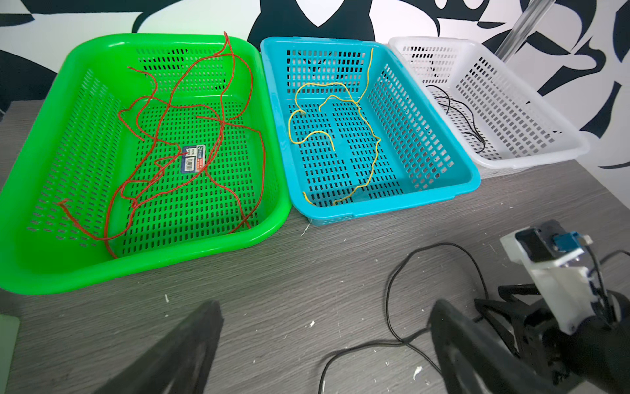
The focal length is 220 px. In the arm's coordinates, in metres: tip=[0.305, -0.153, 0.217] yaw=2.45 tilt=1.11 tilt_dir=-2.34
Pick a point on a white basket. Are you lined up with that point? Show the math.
White basket: pixel (531, 160)
Going straight down, the gripper lands at: (296, 345)
Gap right in the image ≈ 0.335 m
Gap up in the image ≈ 0.214 m
Image right, in the arm's axes = (cos(yaw), sin(yaw)) = (cos(2.45), sin(2.45)) = (-0.770, 0.638)
Image up, in the arm's axes = (-sin(yaw), cos(yaw)) = (-0.638, -0.770)
Move = gap right * image right + gap up * image up = 0.335 * (-0.770, 0.638) + 0.214 * (-0.638, -0.770) = (-0.394, 0.049) m
Goal = tip + move = (0.305, -0.153) + (-0.394, 0.049) = (-0.089, -0.104) m
Distance to move = sqrt((-0.394)^2 + 0.049^2) = 0.397 m
Lined up (within 0.02 m)? 0.397 >= 0.02, so no
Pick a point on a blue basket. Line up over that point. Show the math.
Blue basket: pixel (375, 211)
Going straight down, the gripper lands at: (296, 345)
Gap right in the image ≈ 0.077 m
Gap up in the image ≈ 0.113 m
Image right, in the arm's axes = (cos(yaw), sin(yaw)) = (cos(2.45), sin(2.45)) = (-0.770, 0.638)
Image up, in the arm's axes = (-sin(yaw), cos(yaw)) = (-0.638, -0.770)
Move = gap right * image right + gap up * image up = 0.077 * (-0.770, 0.638) + 0.113 * (-0.638, -0.770) = (-0.131, -0.038) m
Goal = tip + move = (0.305, -0.153) + (-0.131, -0.038) = (0.174, -0.191) m
Distance to move = sqrt((-0.131)^2 + (-0.038)^2) = 0.136 m
Lined up already (within 0.02 m)? 0.136 >= 0.02, so no
